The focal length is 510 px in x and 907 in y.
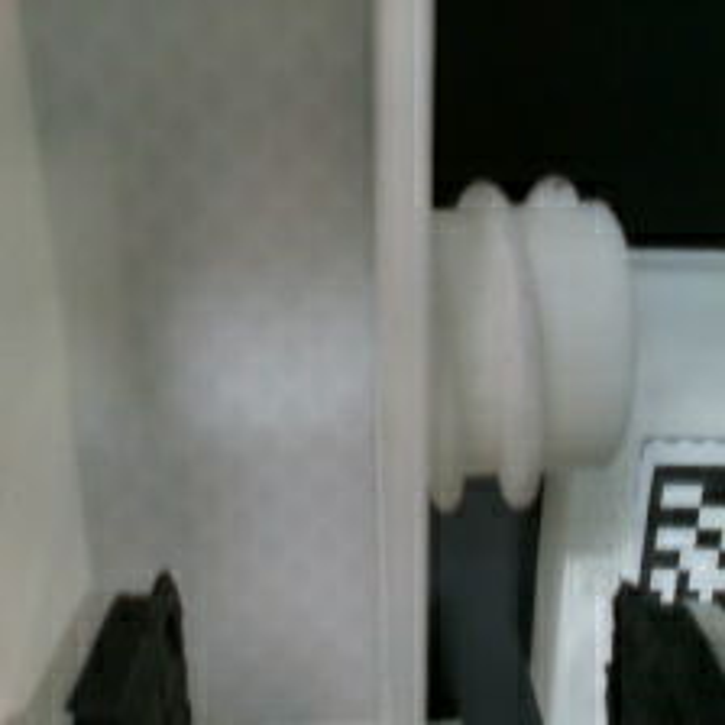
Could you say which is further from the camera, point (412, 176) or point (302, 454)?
point (302, 454)

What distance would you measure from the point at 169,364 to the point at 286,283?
2.4 cm

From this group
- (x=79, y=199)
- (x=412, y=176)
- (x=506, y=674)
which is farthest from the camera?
(x=506, y=674)

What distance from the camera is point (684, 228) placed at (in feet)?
0.318

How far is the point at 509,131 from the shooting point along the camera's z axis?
93 millimetres

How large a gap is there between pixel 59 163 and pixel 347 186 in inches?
1.97

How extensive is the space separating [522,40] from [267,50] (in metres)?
0.044

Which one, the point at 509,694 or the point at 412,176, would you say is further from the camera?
the point at 509,694

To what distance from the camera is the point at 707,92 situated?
0.092 metres

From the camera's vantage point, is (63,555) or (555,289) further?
(63,555)

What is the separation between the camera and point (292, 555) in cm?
10.7

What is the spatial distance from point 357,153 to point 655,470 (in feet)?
0.206

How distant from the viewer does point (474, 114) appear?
92 millimetres

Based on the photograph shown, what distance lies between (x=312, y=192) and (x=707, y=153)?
7.3 cm

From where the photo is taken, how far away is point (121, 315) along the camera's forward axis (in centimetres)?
9.5

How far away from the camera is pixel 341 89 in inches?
3.53

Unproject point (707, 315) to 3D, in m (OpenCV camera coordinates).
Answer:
(0.059, -0.004, 0.089)

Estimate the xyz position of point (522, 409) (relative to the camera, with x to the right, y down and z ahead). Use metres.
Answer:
(0.018, 0.003, 0.059)

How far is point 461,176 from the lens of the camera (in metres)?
0.094

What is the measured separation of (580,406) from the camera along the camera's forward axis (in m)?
0.061

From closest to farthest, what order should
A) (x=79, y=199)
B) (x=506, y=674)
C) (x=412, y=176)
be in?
(x=412, y=176)
(x=79, y=199)
(x=506, y=674)

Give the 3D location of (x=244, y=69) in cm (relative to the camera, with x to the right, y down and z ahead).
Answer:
(-2.1, -2.8, 8.8)

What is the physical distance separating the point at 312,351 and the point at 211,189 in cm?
2.5
